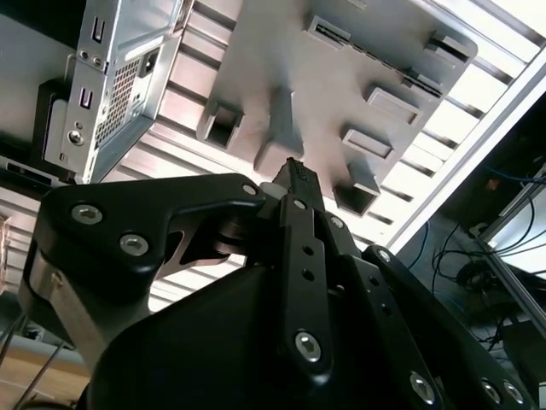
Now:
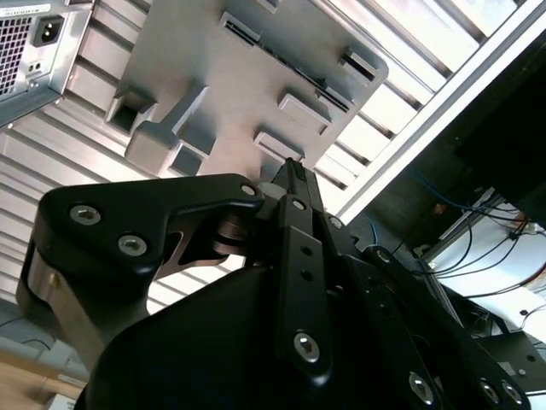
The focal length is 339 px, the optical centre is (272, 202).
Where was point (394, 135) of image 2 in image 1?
[483, 114]
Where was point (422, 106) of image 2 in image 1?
[513, 80]
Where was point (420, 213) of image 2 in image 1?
[472, 192]
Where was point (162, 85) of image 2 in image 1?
[248, 97]
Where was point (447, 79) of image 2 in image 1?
[541, 47]
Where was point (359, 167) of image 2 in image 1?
[447, 152]
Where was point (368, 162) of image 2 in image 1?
[456, 145]
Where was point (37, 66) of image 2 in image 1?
[138, 96]
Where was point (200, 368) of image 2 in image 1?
on the gripper
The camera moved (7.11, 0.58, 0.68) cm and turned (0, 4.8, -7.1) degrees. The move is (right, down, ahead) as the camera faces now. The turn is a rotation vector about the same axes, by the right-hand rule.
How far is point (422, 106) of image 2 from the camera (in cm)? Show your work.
Same point in image 1: (513, 80)
Lens distortion: small
With the camera's turn undone = (513, 80) rotated by (0, -4.8, 7.1) degrees = (485, 114)
Shift in x = 485 - 422 = 63 px
Pixels from centre = 485 - 272 = 213 px
Depth = (focal length · move right - pixels from centre · move ahead) / shift = (339 · 7.11 - 213 · 0.68) / 63 = (2410.29 - 144.84) / 63 = 2265.45 / 63 = 36.0 cm
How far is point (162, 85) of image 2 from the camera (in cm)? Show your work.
Same point in image 1: (248, 97)
Lens distortion: small
With the camera's turn undone = (248, 97) rotated by (0, -4.8, 7.1) degrees = (233, 92)
Shift in x = 233 - 162 = 71 px
Pixels from centre = 233 - 272 = -39 px
Depth = (focal length · move right - pixels from centre · move ahead) / shift = (339 · 7.11 - (-39) · 0.68) / 71 = (2410.29 - (-26.52)) / 71 = 2436.81 / 71 = 34.3 cm
